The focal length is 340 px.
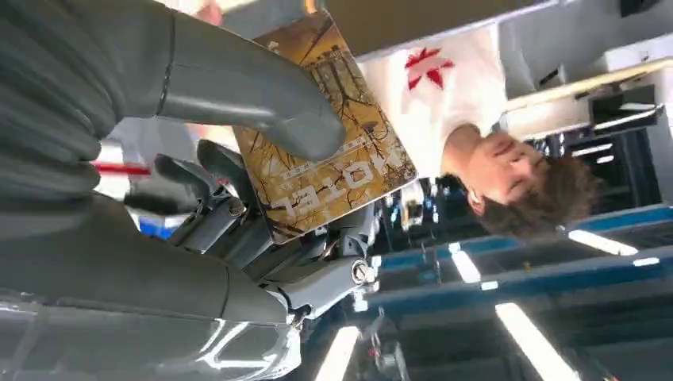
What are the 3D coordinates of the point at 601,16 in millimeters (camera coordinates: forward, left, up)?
(2426, -1888, 1265)

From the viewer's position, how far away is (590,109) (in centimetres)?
249.3

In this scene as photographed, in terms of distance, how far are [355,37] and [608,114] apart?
2991 mm

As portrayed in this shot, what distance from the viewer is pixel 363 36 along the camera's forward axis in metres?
0.218

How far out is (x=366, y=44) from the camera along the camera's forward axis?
0.216m

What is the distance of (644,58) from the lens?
207.8 centimetres

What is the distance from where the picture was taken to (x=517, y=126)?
2.672 metres

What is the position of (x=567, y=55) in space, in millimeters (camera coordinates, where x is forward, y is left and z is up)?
(2479, -1687, 1003)

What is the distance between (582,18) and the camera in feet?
8.098

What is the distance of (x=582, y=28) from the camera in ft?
8.071

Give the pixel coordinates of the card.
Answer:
[348, 173]

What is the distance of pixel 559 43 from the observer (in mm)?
2506
